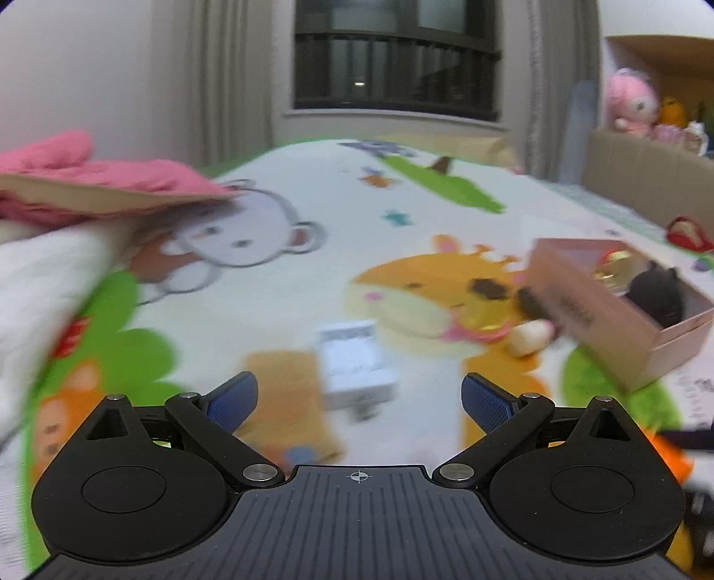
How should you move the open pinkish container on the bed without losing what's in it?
Keep it level and lift it slowly so that nothing inside tips out.
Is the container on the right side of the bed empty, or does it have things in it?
It has things in it, including a dark object.
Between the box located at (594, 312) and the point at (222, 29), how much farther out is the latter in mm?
1095 millimeters.
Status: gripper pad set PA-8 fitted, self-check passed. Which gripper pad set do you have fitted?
I have pad set PA-8 fitted.
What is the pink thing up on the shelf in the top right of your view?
It looks like a pink plush toy.
